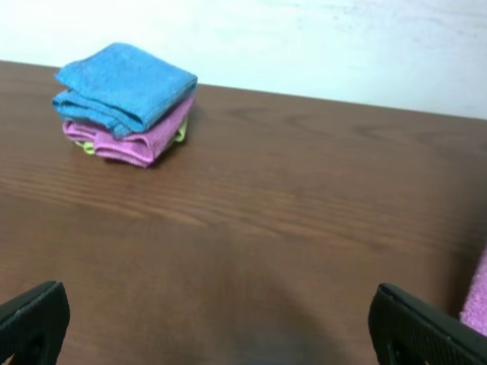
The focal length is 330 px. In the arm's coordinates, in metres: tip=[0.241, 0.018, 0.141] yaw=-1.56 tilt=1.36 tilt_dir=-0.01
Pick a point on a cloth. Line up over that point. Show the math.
Cloth: pixel (127, 86)
Spot straight below the gripper: below the picture
Offset right in the picture ≈ -0.097 m
Offset up in the picture ≈ 0.310 m
Picture right, in the arm's axes = (cos(yaw), sin(yaw)) = (cos(-1.56), sin(-1.56)) = (0.011, -1.000)
Picture up, in the arm's axes = (-sin(yaw), cos(yaw)) = (1.000, 0.011)
Move = offset right × picture right + offset up × picture up = -0.097 × (0.011, -1.000) + 0.310 × (1.000, 0.011) = (0.309, 0.100) m
Goal = tip + move = (0.241, 0.018) + (0.309, 0.100) = (0.550, 0.118) m
Distance to move = √(0.309² + 0.100²) = 0.325 m
Lined up to begin with (within 0.02 m)? 0.325 ≥ 0.02, so no
